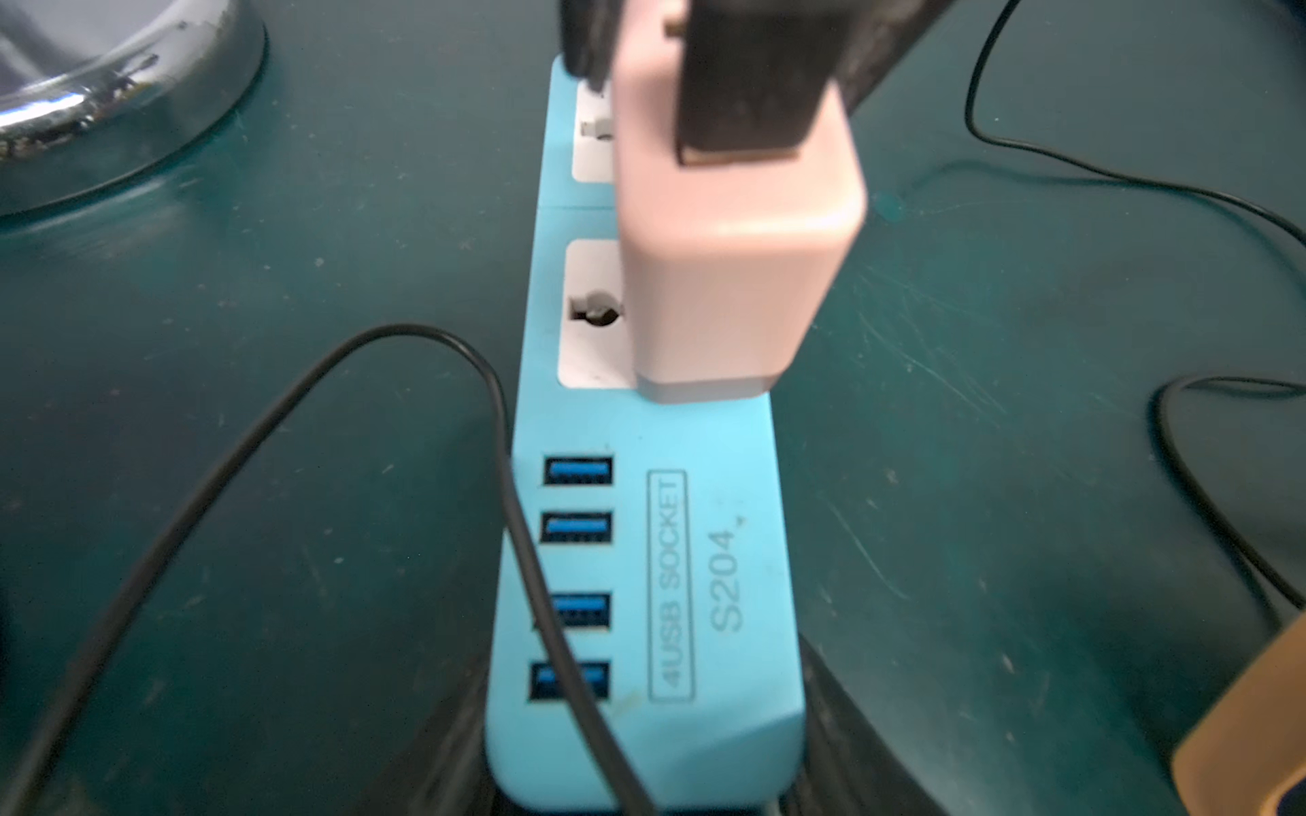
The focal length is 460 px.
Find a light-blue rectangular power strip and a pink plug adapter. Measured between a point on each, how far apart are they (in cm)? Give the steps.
Light-blue rectangular power strip: pixel (691, 658), depth ≈ 7.0 cm
Pink plug adapter: pixel (737, 233), depth ≈ 5.1 cm
Offset across the image ≈ 5.4 cm
Depth offset = 7.0 − 5.1 = 1.9 cm
Straight-line distance = √(offset across the image² + depth offset²) = √(5.4² + 1.9²) = 5.7 cm
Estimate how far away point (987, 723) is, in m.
0.094
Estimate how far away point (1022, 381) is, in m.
0.130
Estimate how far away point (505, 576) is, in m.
0.074
